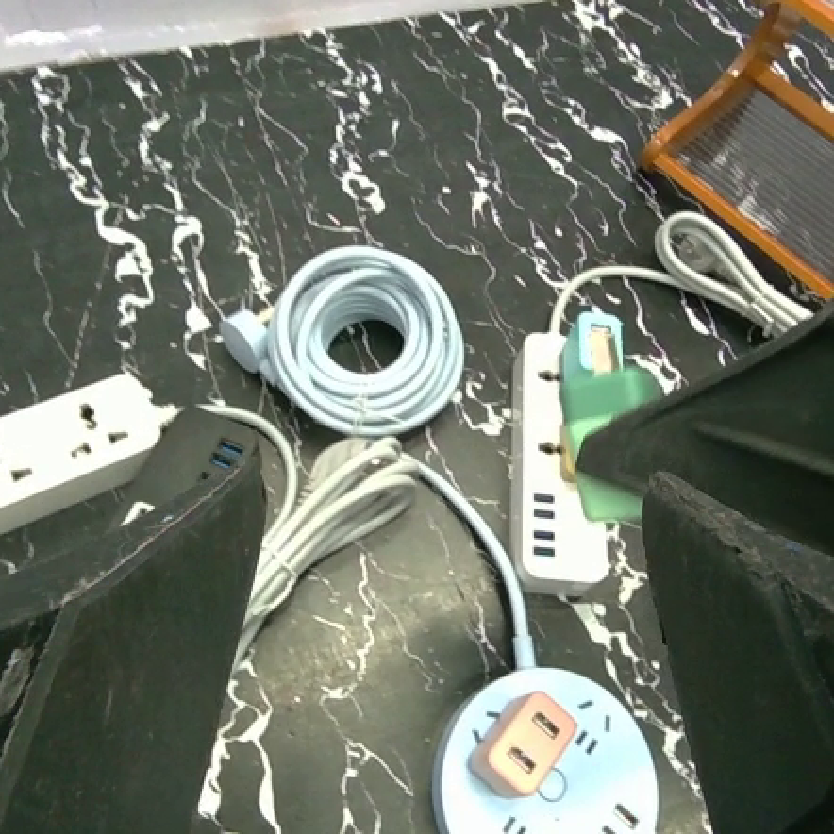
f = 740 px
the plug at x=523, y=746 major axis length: 2 inches
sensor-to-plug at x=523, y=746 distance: 12 inches
